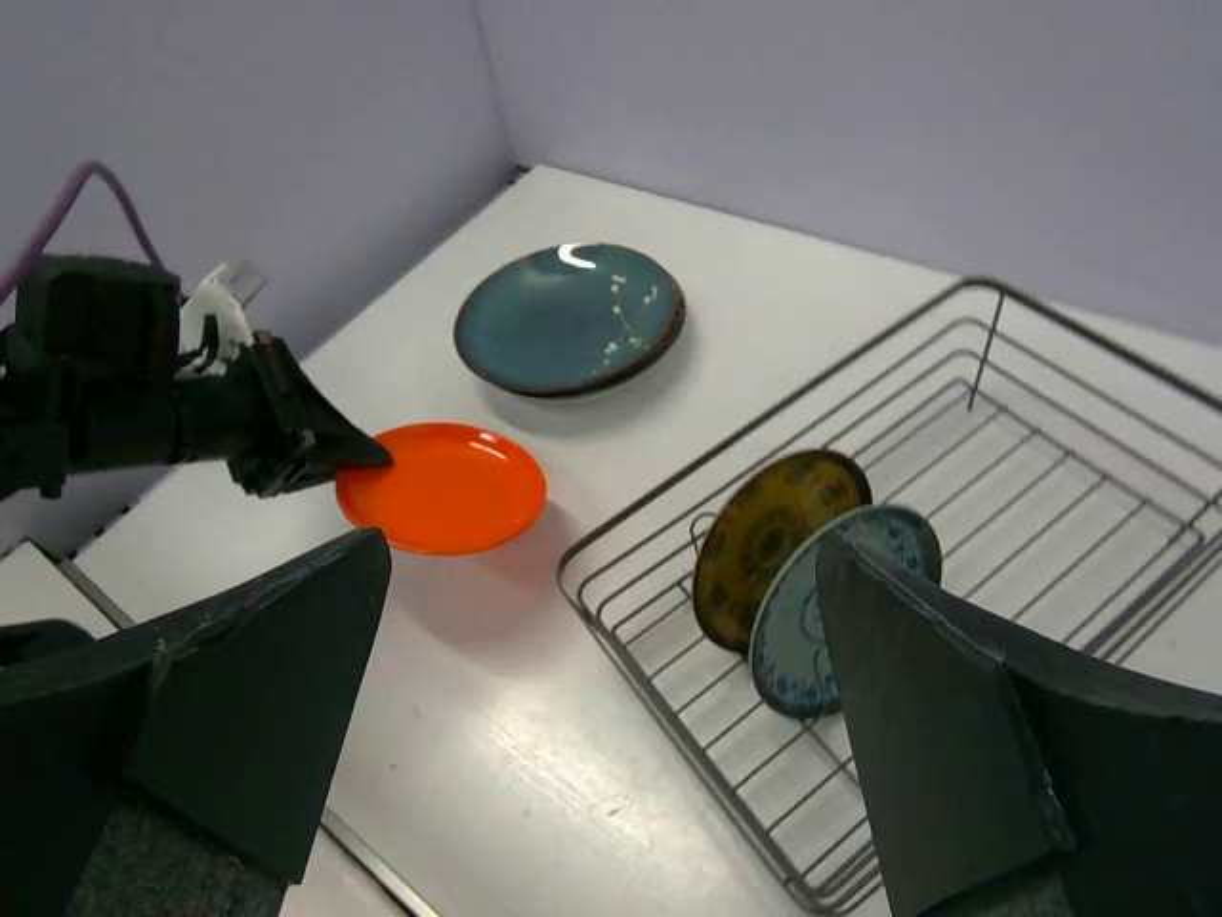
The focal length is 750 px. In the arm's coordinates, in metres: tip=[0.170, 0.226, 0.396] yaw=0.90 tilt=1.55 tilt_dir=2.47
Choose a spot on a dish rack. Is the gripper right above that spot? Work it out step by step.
Dish rack: pixel (566, 566)
Spot straight below the gripper: (734, 886)
Gap right in the image ≈ -0.112 m
Gap up in the image ≈ 0.223 m
Image right, in the arm's axes = (cos(yaw), sin(yaw)) = (cos(0.90), sin(0.90)) = (0.622, 0.783)
Image up, in the arm's axes = (-sin(yaw), cos(yaw)) = (-0.783, 0.622)
Move = gap right × image right + gap up × image up = -0.112 × (0.622, 0.783) + 0.223 × (-0.783, 0.622) = (-0.244, 0.051) m
Goal = tip + move = (0.170, 0.226) + (-0.244, 0.051) = (-0.074, 0.277) m
Distance to move = √((-0.244)² + 0.051²) = 0.249 m
Lined up (within 0.02 m)? 0.249 ≥ 0.02, so no
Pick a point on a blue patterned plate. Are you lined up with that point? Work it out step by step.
Blue patterned plate: pixel (791, 627)
Spot straight below the gripper: (734, 886)
Gap right in the image ≈ 0.051 m
Gap up in the image ≈ 0.124 m
Image right, in the arm's axes = (cos(yaw), sin(yaw)) = (cos(0.90), sin(0.90)) = (0.622, 0.783)
Image up, in the arm's axes = (-sin(yaw), cos(yaw)) = (-0.783, 0.622)
Move = gap right × image right + gap up × image up = 0.051 × (0.622, 0.783) + 0.124 × (-0.783, 0.622) = (-0.065, 0.117) m
Goal = tip + move = (0.170, 0.226) + (-0.065, 0.117) = (0.105, 0.343) m
Distance to move = √((-0.065)² + 0.117²) = 0.134 m
Lined up (within 0.02 m)? 0.134 ≥ 0.02, so no
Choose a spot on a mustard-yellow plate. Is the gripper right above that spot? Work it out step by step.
Mustard-yellow plate: pixel (774, 541)
Spot straight below the gripper: (734, 886)
Gap right in the image ≈ 0.047 m
Gap up in the image ≈ 0.187 m
Image right, in the arm's axes = (cos(yaw), sin(yaw)) = (cos(0.90), sin(0.90)) = (0.622, 0.783)
Image up, in the arm's axes = (-sin(yaw), cos(yaw)) = (-0.783, 0.622)
Move = gap right × image right + gap up × image up = 0.047 × (0.622, 0.783) + 0.187 × (-0.783, 0.622) = (-0.117, 0.153) m
Goal = tip + move = (0.170, 0.226) + (-0.117, 0.153) = (0.053, 0.379) m
Distance to move = √((-0.117)² + 0.153²) = 0.193 m
Lined up (within 0.02 m)? 0.193 ≥ 0.02, so no
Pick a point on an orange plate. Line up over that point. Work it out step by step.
Orange plate: pixel (442, 488)
Spot straight below the gripper: (734, 886)
Gap right in the image ≈ -0.194 m
Gap up in the image ≈ 0.259 m
Image right, in the arm's axes = (cos(yaw), sin(yaw)) = (cos(0.90), sin(0.90)) = (0.622, 0.783)
Image up, in the arm's axes = (-sin(yaw), cos(yaw)) = (-0.783, 0.622)
Move = gap right × image right + gap up × image up = -0.194 × (0.622, 0.783) + 0.259 × (-0.783, 0.622) = (-0.323, 0.009) m
Goal = tip + move = (0.170, 0.226) + (-0.323, 0.009) = (-0.153, 0.235) m
Distance to move = √((-0.323)² + 0.009²) = 0.323 m
Lined up before the move (within 0.02 m)? 0.323 ≥ 0.02, so no
